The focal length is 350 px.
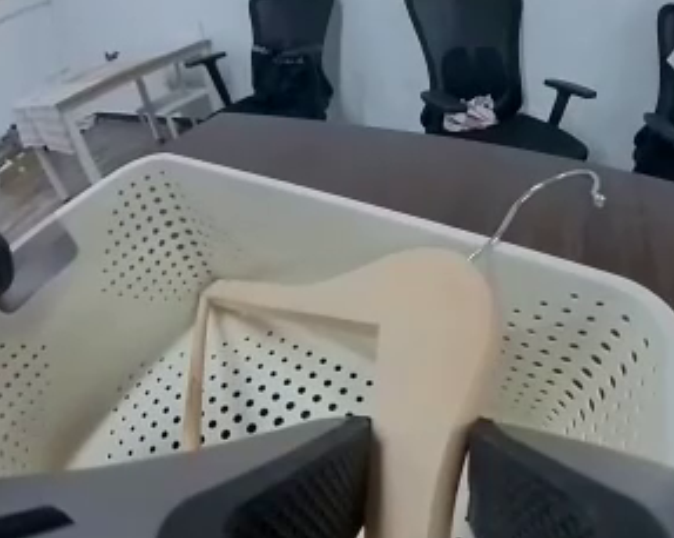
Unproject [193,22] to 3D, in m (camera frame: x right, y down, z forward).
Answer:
(-1.059, -1.638, 2.138)

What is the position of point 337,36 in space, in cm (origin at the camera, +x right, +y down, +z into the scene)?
(-5.1, -124.9, 172.7)

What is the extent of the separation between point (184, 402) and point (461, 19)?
1531 millimetres

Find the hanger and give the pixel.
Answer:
[430,323]

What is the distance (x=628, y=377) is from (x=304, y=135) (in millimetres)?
612

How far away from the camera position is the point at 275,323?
313 mm

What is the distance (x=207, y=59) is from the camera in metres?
1.59

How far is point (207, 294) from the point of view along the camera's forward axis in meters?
0.33

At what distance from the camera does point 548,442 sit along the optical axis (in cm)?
7.7

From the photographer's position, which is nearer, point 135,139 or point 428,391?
point 428,391

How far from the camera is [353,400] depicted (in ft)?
0.82

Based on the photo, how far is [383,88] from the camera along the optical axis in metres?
1.78

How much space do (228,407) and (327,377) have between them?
78 mm

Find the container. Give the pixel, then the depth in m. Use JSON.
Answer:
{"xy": [611, 337], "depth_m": 0.123}

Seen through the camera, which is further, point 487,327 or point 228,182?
point 228,182

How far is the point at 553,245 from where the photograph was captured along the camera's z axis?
32.5 centimetres

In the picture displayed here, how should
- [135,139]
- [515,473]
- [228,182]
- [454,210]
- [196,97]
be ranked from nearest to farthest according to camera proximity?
1. [515,473]
2. [228,182]
3. [454,210]
4. [196,97]
5. [135,139]

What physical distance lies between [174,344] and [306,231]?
0.19 m

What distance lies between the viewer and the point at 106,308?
0.28 meters
